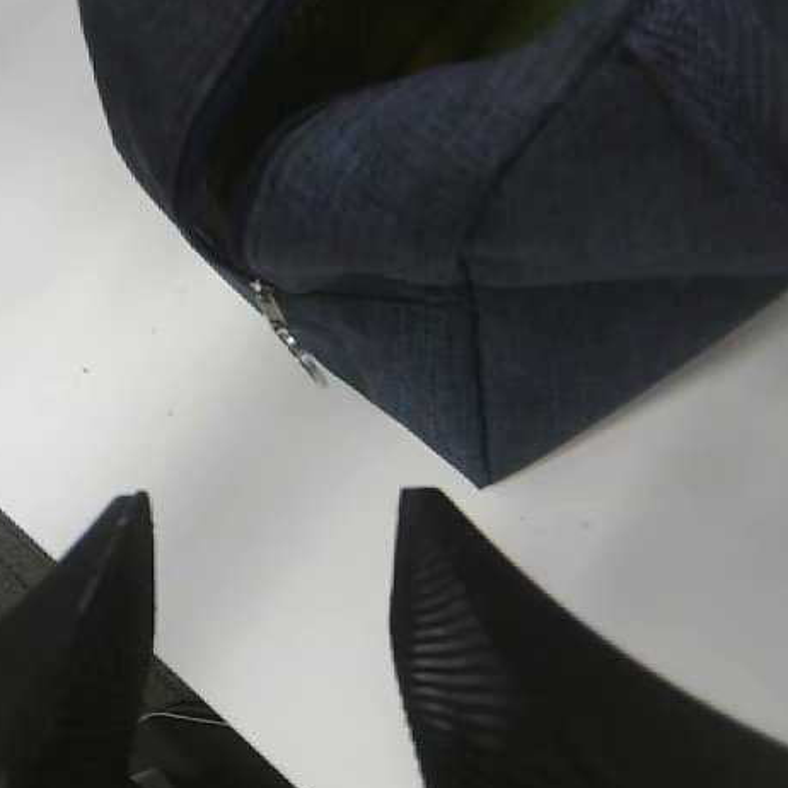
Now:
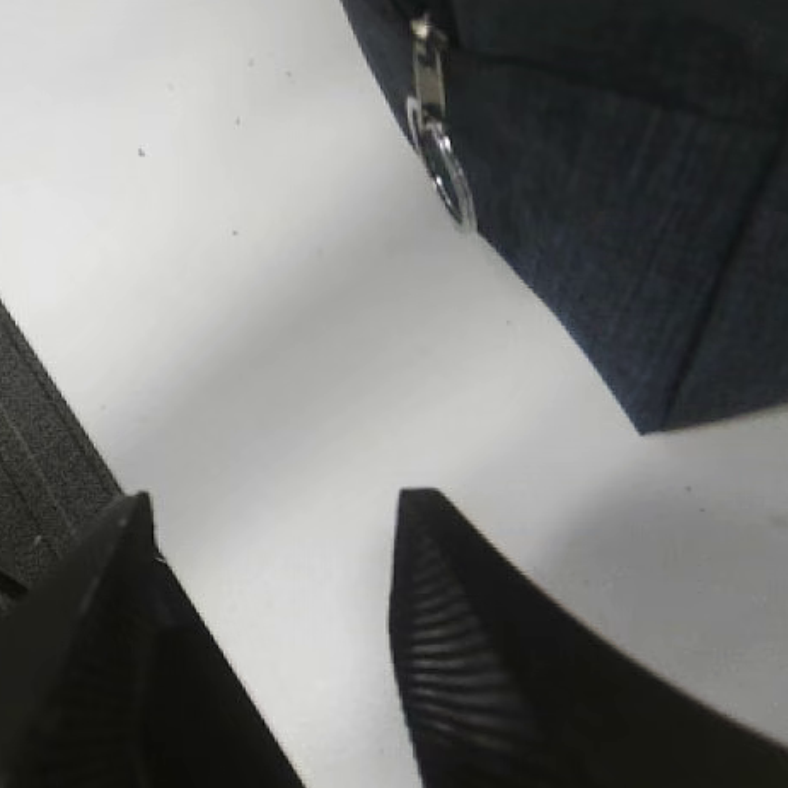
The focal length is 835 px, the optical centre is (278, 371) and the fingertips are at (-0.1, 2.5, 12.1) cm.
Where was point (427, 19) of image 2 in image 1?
[258, 282]
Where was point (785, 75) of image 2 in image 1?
[461, 277]
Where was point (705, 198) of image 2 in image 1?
[447, 344]
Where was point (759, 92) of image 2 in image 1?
[452, 289]
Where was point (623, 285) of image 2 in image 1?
[426, 400]
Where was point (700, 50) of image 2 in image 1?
[409, 276]
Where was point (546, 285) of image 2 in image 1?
[387, 407]
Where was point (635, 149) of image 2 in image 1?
[398, 326]
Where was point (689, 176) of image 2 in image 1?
[433, 335]
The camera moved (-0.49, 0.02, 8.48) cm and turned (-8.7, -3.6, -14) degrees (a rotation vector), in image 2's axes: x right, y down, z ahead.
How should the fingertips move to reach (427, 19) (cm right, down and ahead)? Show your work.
In image 1: (258, 282)
Lens distortion: small
Without the rotation = (258, 282) rotated by (8.7, 3.6, 14) degrees = (349, 156)
Shift in y = 156 - 19 = 137 px
Pixels from centre = 156 - 371 = -215 px
Depth = (focal length * move down - pixels from centre * move ahead) / shift = (835 * 0.02 - (-215) * 8.48) / 137 = (16.7 - (-1823.2)) / 137 = 1839.9 / 137 = 13.4 cm
Right of the camera = (x - centre x) * depth / focal length = (427 - 278) * 13.4 / 835 = 2.4 cm
Down from the camera = (y - centre y) * depth / focal length = (19 - 371) * 13.4 / 835 = -5.6 cm
Offset = (right, down, depth) - fingertips = (2.4, -5.6, 13.4) - (-0.1, 2.5, 12.1) = (2.5, -8.1, 1.3) cm
Is that point where the fingertips would close? no
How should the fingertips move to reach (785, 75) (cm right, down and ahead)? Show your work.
In image 1: (461, 277)
Lens distortion: small
Without the rotation = (461, 277) rotated by (8.7, 3.6, 14) degrees = (556, 200)
Shift in x = 556 - 785 = -229 px
Pixels from centre = 556 - 278 = 278 px
Depth = (focal length * move right - pixels from centre * move ahead) / shift = (835 * (-0.49) - 278 * 8.48) / (-229) = (-409.15 - 2357.44) / (-229) = -2766.59 / (-229) = 12.1 cm
Right of the camera = (x - centre x) * depth / focal length = (785 - 278) * 12.1 / 835 = 7.3 cm
Down from the camera = (y - centre y) * depth / focal length = (75 - 371) * 12.1 / 835 = -4.3 cm
Offset = (right, down, depth) - fingertips = (7.3, -4.3, 12.1) - (-0.1, 2.5, 12.1) = (7.4, -6.8, 0.0) cm
Is that point where the fingertips would close? no
